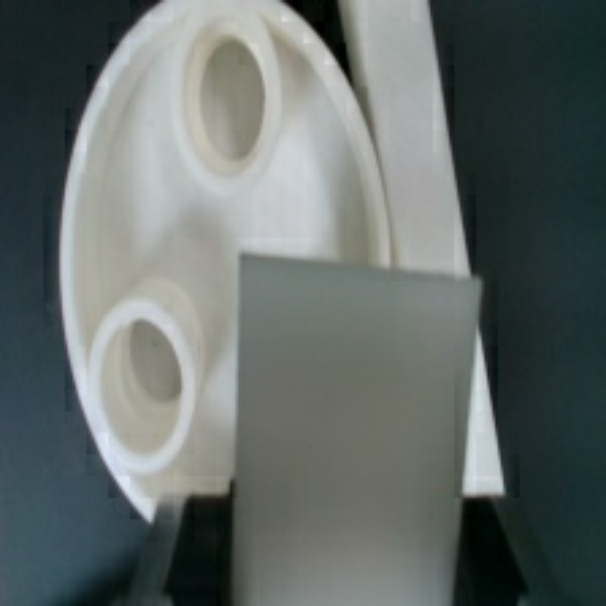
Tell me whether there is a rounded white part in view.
Yes, there is.
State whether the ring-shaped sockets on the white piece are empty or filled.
The visible sockets are empty.
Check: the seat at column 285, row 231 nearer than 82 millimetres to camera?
no
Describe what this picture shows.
A close-up shows a rounded white plastic piece with raised sockets beside a long white bar on a dark surface, with a plain grey block in front near the gripper.
